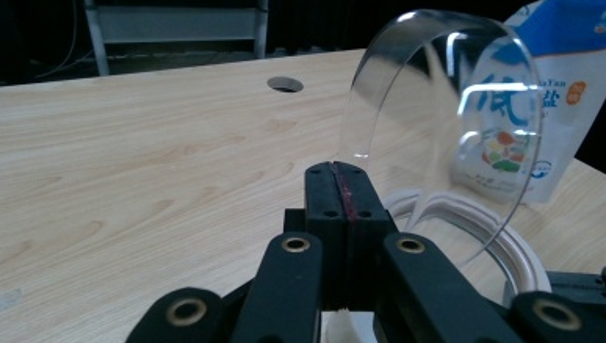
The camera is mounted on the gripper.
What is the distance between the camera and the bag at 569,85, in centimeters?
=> 27.4 cm
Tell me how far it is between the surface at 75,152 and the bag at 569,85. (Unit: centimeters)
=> 41.6 cm
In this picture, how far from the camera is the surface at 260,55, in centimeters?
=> 172.6 cm
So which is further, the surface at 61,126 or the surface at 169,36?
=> the surface at 169,36
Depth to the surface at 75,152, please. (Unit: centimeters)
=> 29.1 cm
